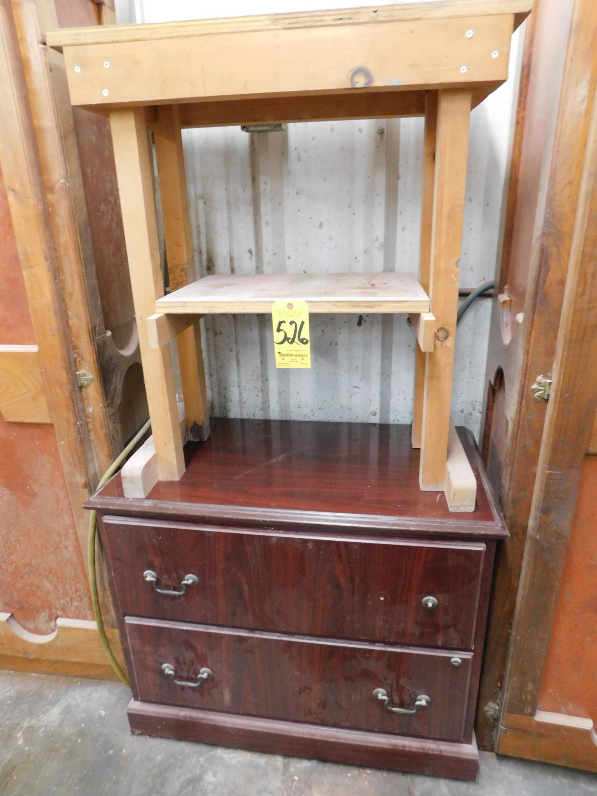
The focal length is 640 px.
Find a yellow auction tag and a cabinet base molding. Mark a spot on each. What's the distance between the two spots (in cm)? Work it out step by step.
Yellow auction tag: pixel (291, 333), depth ≈ 131.6 cm
Cabinet base molding: pixel (306, 740), depth ≈ 155.8 cm
Offset across the image ≈ 96.0 cm
Depth offset = 155.8 - 131.6 = 24.2 cm
Distance = sqrt(offset across the image^2 + depth offset^2) = sqrt(96.0^2 + 24.2^2) = 99.0 cm
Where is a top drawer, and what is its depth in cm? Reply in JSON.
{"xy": [298, 580], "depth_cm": 141.1}
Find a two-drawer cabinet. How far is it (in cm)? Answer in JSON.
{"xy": [304, 603], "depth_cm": 143.1}
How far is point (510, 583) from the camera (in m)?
1.439
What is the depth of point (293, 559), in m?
1.394
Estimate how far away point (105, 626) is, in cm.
175.0
